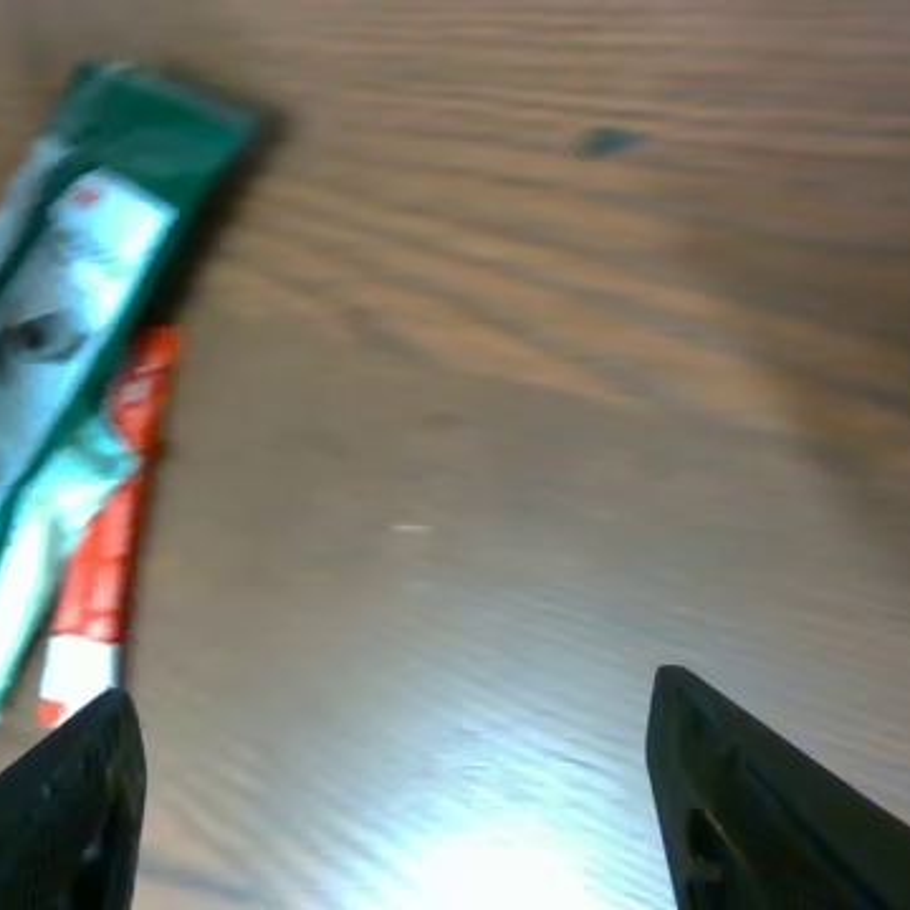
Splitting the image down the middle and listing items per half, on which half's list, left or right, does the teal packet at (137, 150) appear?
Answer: left
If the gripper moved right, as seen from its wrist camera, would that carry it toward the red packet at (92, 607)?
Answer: no
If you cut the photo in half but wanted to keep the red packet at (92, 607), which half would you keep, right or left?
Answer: left
